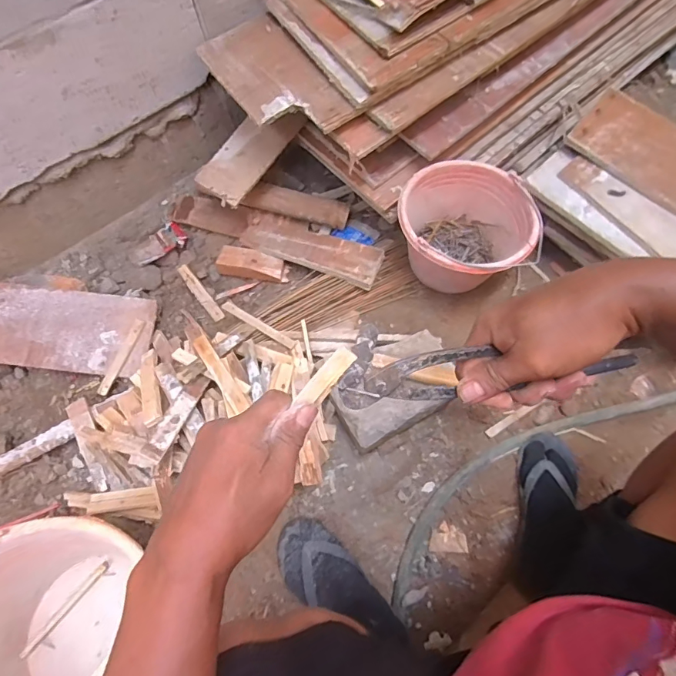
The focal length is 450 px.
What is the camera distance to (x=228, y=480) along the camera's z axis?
0.263 m

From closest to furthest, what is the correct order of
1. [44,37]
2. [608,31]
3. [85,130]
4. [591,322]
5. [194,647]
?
[194,647], [591,322], [44,37], [85,130], [608,31]

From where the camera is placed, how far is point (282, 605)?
0.732 metres

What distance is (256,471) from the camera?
268 mm

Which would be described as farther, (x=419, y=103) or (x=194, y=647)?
(x=419, y=103)

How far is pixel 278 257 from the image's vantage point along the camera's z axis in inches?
38.22

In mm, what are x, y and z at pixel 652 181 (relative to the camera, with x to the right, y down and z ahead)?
(590, -294, 835)

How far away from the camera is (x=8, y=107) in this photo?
0.732 meters

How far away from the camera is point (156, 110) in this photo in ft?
2.952

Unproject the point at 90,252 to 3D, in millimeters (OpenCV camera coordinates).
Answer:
(-558, -193, 1003)

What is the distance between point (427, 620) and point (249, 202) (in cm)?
89.1

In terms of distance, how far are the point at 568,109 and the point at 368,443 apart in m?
0.928

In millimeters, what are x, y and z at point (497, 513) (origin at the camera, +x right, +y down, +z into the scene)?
(288, 316, 803)

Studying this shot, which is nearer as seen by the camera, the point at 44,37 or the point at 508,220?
the point at 44,37

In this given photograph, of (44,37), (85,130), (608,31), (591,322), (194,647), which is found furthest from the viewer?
(608,31)

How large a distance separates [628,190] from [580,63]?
1.305 ft

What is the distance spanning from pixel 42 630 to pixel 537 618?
0.725m

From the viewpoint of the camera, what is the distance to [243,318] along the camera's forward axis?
867mm

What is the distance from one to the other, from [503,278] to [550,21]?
1.673 feet

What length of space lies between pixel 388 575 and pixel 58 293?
0.827 m

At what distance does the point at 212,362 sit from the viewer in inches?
29.06

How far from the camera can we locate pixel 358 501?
79.1 centimetres

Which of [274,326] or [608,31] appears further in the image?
[608,31]
